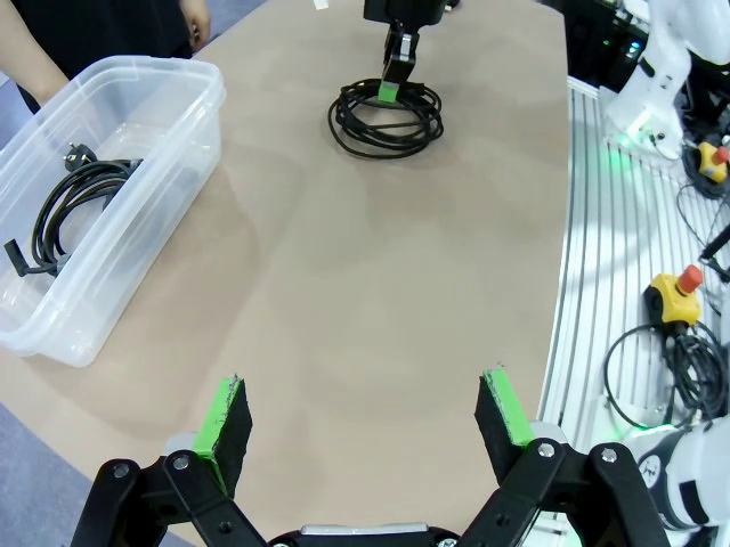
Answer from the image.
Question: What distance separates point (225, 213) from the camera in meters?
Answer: 0.42 meters

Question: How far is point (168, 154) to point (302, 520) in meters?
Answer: 0.32 meters

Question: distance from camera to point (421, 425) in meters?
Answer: 0.33 meters

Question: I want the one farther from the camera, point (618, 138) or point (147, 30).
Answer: point (618, 138)

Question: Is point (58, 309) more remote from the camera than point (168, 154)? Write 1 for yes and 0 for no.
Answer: 0

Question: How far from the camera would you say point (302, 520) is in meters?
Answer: 0.28 meters

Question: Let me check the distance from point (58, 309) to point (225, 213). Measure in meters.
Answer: 0.21 meters

